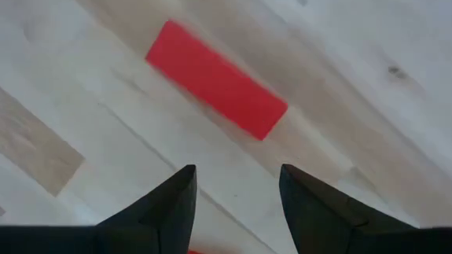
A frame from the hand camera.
the red block located at (192, 64) width across = 28 millimetres
the red block located at (192, 64) estimated length = 89 millimetres
